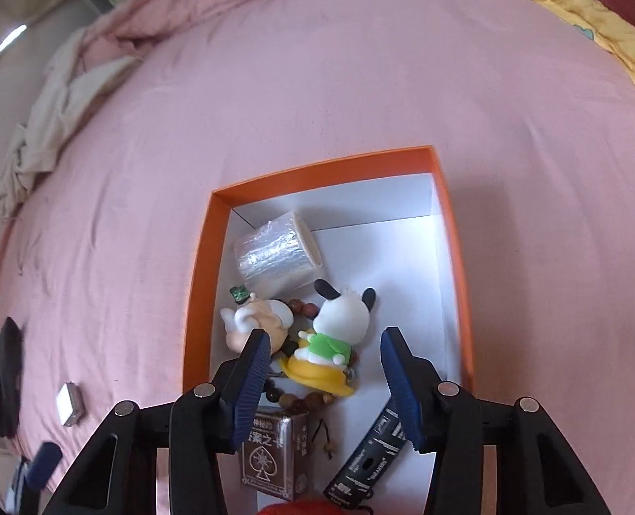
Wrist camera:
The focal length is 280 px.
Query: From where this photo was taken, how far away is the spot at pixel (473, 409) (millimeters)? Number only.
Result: 62
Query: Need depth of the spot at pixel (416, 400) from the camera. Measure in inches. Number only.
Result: 3
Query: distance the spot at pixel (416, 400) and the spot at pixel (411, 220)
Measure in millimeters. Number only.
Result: 126
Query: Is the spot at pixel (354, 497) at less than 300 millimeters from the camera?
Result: yes
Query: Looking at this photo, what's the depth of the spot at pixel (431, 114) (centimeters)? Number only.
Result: 20
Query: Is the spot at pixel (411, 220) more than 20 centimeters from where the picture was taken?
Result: no
